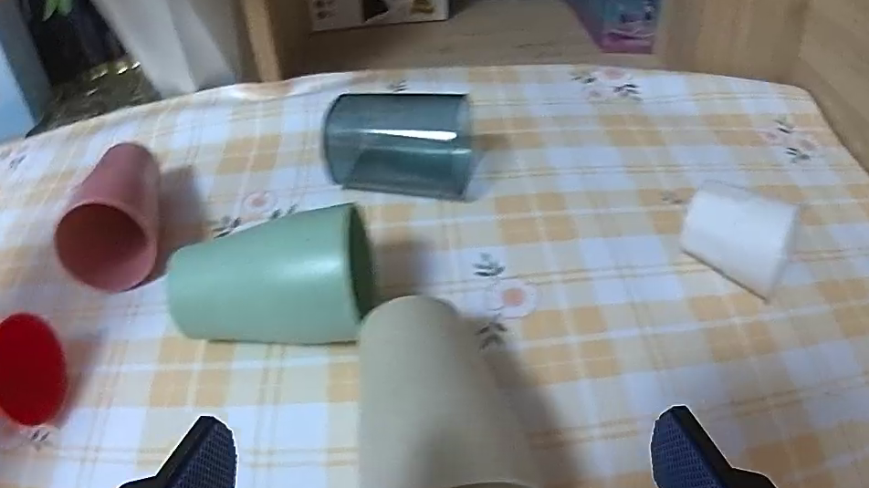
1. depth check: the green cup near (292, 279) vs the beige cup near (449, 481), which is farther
the green cup
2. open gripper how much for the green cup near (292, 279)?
6.1 centimeters
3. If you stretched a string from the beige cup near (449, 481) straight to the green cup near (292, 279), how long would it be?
13.0 centimeters
